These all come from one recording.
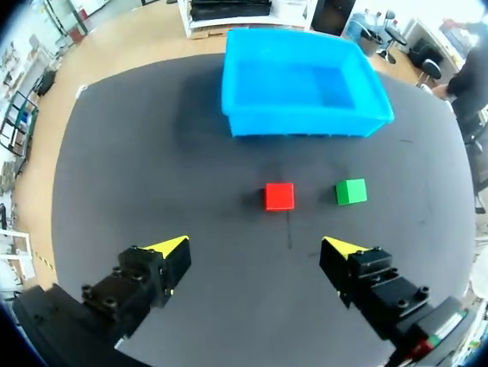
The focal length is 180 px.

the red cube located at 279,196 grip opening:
3.4 centimetres
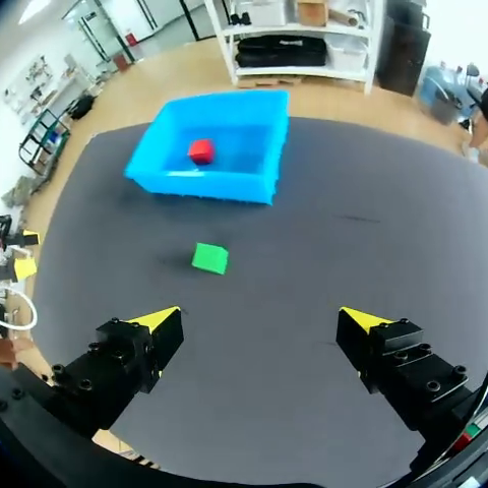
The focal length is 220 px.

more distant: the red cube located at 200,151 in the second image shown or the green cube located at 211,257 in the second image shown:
The red cube
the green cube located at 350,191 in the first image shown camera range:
20.1 centimetres
